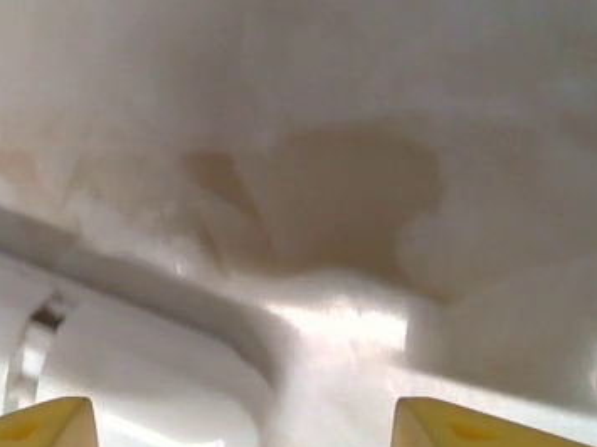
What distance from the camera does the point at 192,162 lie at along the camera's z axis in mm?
102

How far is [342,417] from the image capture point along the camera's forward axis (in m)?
0.113

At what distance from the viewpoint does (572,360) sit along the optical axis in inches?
3.96

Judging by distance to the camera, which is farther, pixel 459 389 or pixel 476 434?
pixel 459 389

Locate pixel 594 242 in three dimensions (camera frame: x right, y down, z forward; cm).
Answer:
(4.0, 0.2, 9.3)

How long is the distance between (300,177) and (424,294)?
0.084 ft

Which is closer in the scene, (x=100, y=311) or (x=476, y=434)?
(x=476, y=434)

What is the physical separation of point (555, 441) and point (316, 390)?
0.042 metres

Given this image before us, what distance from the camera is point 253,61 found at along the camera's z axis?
9.4cm

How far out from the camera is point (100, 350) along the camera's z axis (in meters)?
0.104

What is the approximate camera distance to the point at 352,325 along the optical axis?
10.6 centimetres

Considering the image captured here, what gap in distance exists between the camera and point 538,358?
0.102 meters

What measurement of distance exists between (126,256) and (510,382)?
0.064 meters

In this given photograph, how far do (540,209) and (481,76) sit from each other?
0.066 ft

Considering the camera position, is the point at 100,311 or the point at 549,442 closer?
the point at 549,442

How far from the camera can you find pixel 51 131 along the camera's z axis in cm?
10.6

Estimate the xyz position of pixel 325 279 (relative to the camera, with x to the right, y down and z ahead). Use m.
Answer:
(0.004, 0.009, 0.105)

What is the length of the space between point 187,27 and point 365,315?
5.1 centimetres

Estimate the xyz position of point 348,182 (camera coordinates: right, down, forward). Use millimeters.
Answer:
(7, -6, 98)

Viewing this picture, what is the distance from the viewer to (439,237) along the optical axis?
9.8cm

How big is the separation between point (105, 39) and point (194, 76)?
0.015m
